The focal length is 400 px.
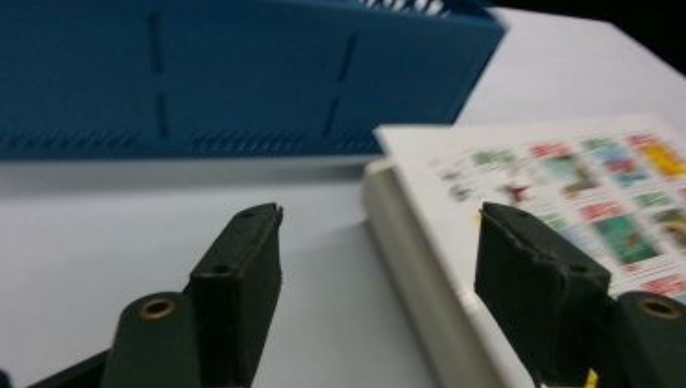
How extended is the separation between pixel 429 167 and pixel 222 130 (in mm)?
105

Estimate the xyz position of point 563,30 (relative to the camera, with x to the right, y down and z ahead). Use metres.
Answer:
(0.293, -0.218, 0.533)

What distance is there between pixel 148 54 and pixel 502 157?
0.155 meters

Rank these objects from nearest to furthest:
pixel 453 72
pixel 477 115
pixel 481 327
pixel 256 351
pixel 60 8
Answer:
pixel 256 351 → pixel 481 327 → pixel 60 8 → pixel 453 72 → pixel 477 115

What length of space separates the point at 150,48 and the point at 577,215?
18.6 centimetres

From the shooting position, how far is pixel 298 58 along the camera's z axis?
0.186 metres

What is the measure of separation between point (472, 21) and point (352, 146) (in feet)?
0.299

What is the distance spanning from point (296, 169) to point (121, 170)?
87 millimetres

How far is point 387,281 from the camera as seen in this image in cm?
18.9

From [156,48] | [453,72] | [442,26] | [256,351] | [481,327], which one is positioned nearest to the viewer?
[256,351]

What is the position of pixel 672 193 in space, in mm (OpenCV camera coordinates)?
(153, 0, 184)

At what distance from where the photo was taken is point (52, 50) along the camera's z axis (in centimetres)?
15.2

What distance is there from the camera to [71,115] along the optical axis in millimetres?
174

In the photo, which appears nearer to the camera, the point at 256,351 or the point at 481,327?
the point at 256,351

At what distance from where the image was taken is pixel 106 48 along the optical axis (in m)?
0.158

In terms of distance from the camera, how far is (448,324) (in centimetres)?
14.6

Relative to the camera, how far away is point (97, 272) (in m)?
0.157

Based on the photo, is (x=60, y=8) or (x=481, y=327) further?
(x=60, y=8)

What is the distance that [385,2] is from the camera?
0.321 meters

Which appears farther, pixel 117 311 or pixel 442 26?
pixel 442 26

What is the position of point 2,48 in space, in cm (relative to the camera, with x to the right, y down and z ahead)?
(-12.4, -5.3, 14.7)

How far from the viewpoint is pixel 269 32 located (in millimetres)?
172

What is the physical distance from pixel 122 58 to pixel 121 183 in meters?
0.058
